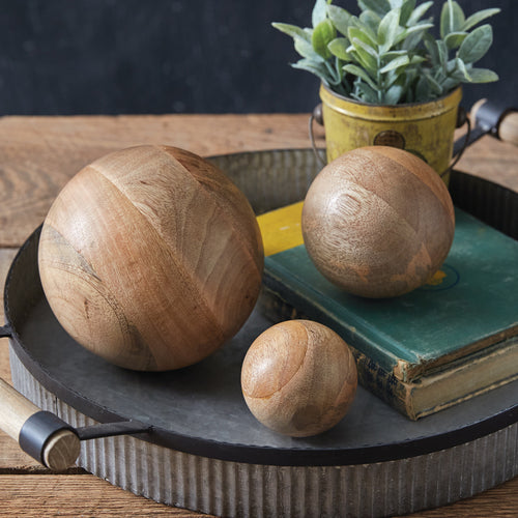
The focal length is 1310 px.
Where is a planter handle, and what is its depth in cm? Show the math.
Position in the image: (312, 137)
Edge pixels: (316, 106), (322, 166)
Span in pixels = sqrt((322 - 316)^2 + (166 - 106)^2) = 60 px
Real span ≈ 5.3 cm
Depth = focal length * real span / span in pixels = 1310 * 5.3 / 60 = 115.7 cm
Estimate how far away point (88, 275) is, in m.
0.880
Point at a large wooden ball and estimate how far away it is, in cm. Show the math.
Position in the image: (150, 258)
Edge pixels: (78, 173), (223, 341)
Span in pixels = sqrt((223 - 78)^2 + (341 - 173)^2) = 222 px
Real span ≈ 15.0 cm
Depth = focal length * real span / span in pixels = 1310 * 15.0 / 222 = 88.5 cm
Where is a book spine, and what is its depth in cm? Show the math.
Position in the image: (364, 363)
Edge pixels: (262, 292), (415, 416)
Span in pixels = sqrt((415 - 262)^2 + (416 - 292)^2) = 197 px
Real span ≈ 13.9 cm
Depth = focal length * real span / span in pixels = 1310 * 13.9 / 197 = 92.4 cm
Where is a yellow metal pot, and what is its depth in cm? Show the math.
Position in the image: (393, 126)
Edge pixels: (323, 120), (453, 133)
Span in pixels = sqrt((453 - 323)^2 + (133 - 120)^2) = 131 px
Real span ≈ 10.5 cm
Depth = focal length * real span / span in pixels = 1310 * 10.5 / 131 = 105.0 cm
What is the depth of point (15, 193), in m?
1.247
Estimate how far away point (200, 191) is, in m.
0.891
